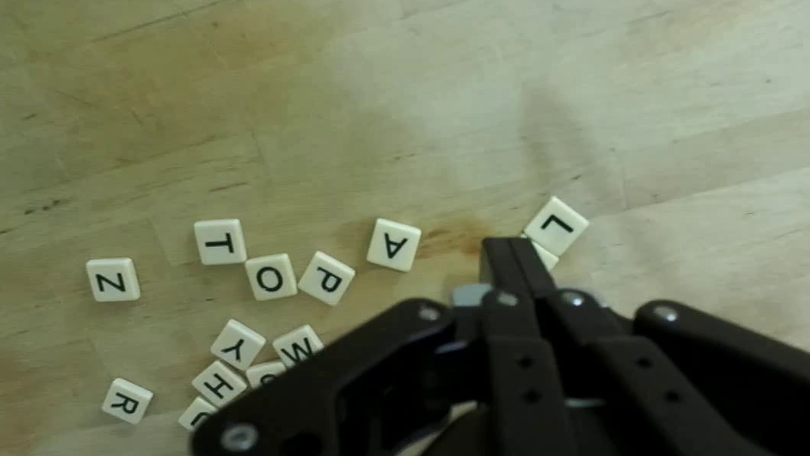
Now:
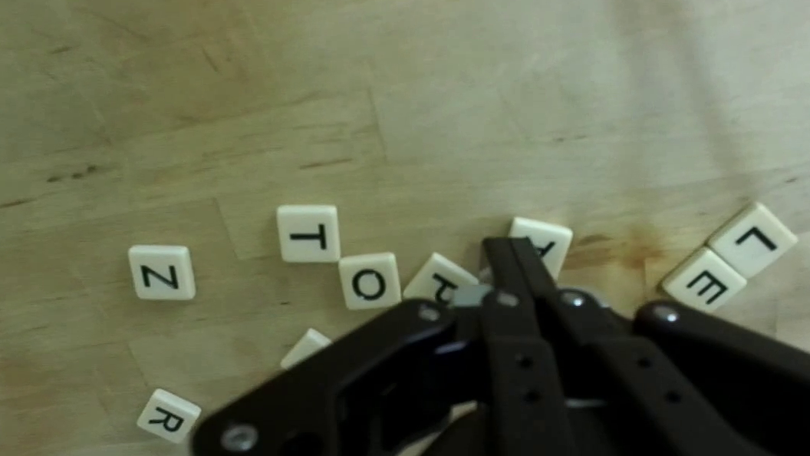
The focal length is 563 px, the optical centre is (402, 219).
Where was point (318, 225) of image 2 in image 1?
[225, 234]
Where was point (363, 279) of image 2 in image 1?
[264, 275]
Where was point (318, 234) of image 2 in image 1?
[226, 241]
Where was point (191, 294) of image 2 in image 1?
[136, 295]
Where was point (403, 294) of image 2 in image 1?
[297, 286]
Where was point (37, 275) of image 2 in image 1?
[19, 289]
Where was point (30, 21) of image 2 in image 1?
[7, 98]
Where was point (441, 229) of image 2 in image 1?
[320, 232]
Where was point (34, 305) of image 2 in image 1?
[18, 313]
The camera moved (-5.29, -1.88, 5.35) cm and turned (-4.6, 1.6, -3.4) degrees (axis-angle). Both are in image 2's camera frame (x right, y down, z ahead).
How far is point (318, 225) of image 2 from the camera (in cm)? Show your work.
Match in image 1: (225, 234)
Lens distortion: small
With the camera's turn undone = (225, 234) rotated by (4.6, -1.6, 3.4) degrees = (208, 178)
Shift in x = 208 − 318 = -110 px
Pixels from centre = 208 − 402 = -194 px
Depth = (focal length × move right − pixels from centre × move ahead) / shift = (563 × (-5.29) − (-194) × 5.35) / (-110) = (-2978.27 − (-1037.9)) / (-110) = -1940.37 / (-110) = 17.6 cm
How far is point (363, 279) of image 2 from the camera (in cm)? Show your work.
Match in image 1: (264, 275)
Lens distortion: small
With the camera's turn undone = (264, 275) rotated by (4.6, -1.6, 3.4) degrees = (246, 221)
Shift in x = 246 − 363 = -117 px
Pixels from centre = 246 − 402 = -156 px
Depth = (focal length × move right − pixels from centre × move ahead) / shift = (563 × (-5.29) − (-156) × 5.35) / (-117) = (-2978.27 − (-834.6)) / (-117) = -2143.67 / (-117) = 18.3 cm
